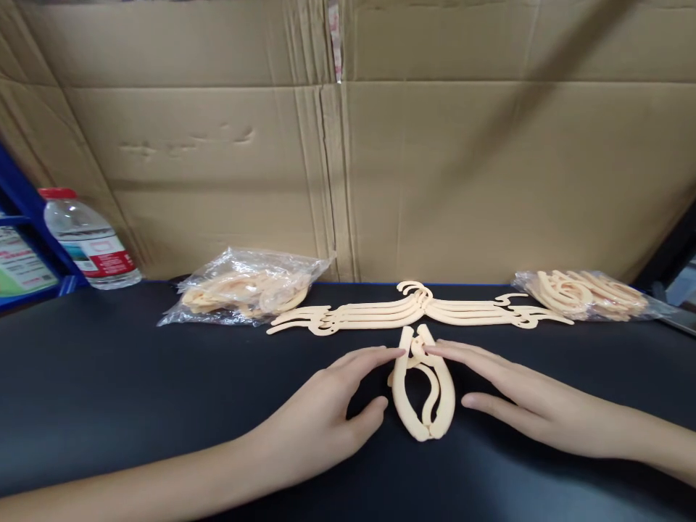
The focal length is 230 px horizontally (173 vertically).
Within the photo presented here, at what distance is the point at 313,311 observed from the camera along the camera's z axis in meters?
0.376

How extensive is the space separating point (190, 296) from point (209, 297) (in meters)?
0.028

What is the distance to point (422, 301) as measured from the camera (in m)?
0.370

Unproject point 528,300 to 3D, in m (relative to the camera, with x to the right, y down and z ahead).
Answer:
(0.327, 0.096, 0.371)

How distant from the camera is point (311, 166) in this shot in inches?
15.92

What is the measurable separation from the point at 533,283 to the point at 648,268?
0.251 m

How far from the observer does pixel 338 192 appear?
1.333 ft

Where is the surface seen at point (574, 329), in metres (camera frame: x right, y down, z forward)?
(0.336, 0.137, 0.292)

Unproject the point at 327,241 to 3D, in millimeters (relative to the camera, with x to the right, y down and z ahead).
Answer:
(-37, -51, 463)

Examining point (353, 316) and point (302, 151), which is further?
point (302, 151)

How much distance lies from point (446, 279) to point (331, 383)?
1.170 ft

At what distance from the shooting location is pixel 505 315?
32.6cm

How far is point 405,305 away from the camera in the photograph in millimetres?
361

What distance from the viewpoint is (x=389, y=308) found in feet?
1.178

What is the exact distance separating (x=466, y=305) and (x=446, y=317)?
0.052 meters

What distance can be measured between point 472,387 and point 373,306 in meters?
0.195

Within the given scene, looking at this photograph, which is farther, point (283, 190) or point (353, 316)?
point (283, 190)

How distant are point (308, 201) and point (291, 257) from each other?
140 mm

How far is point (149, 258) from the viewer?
54.6cm

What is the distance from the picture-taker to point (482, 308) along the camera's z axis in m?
0.345
